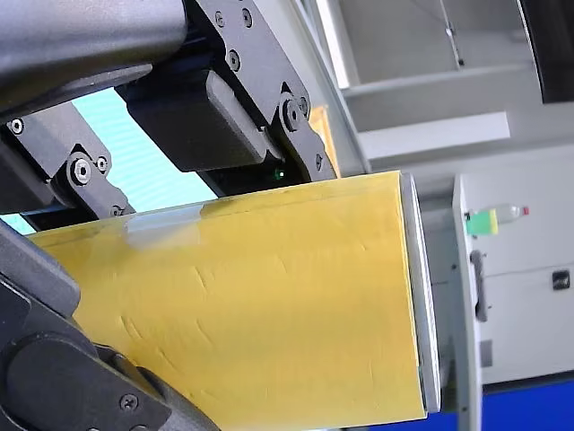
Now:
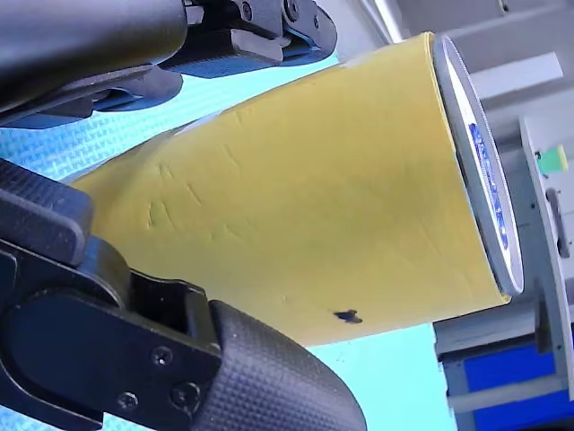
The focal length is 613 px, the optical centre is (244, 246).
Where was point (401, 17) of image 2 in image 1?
[351, 59]
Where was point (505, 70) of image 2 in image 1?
[449, 125]
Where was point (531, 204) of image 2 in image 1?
[452, 264]
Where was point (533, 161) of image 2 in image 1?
[461, 223]
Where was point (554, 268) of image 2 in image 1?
[469, 330]
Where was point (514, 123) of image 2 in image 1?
[449, 179]
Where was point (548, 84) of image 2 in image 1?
[492, 145]
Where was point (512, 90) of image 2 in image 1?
[453, 146]
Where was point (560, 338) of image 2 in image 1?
[467, 399]
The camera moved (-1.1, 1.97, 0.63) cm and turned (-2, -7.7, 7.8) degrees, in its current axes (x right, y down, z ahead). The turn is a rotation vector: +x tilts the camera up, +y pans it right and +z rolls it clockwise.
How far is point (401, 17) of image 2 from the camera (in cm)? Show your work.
Match in image 1: (351, 59)
Lens distortion: too large to triangulate
Estimated depth ≈ 237.7 cm
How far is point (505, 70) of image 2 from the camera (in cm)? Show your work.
Match in image 1: (449, 125)
Lens distortion: too large to triangulate
Estimated depth ≈ 227.5 cm
